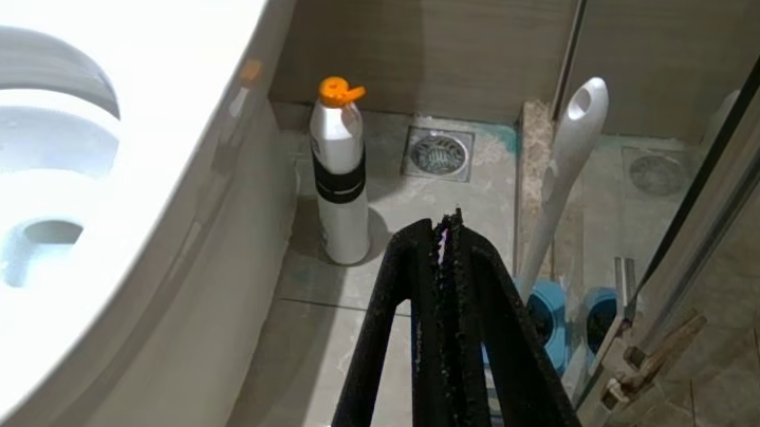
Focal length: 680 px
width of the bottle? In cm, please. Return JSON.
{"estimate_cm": 5.7}

